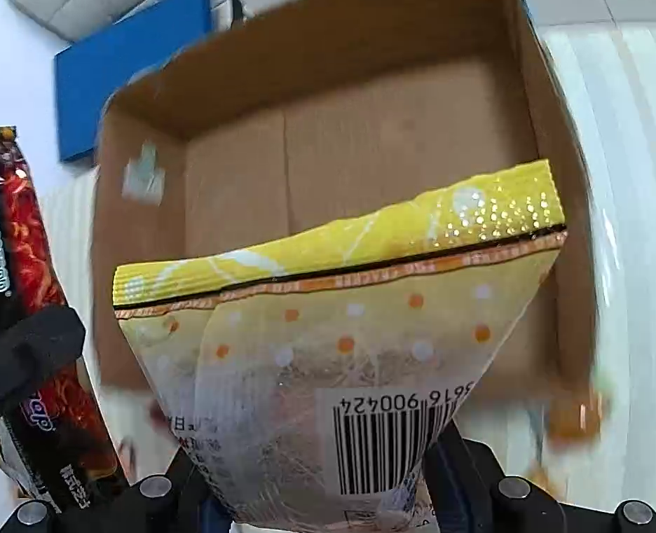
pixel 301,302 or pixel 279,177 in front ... pixel 301,302
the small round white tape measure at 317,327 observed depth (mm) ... No small round white tape measure in this image
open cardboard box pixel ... 336,109
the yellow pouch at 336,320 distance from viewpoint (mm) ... 67
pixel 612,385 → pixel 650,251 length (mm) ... 92
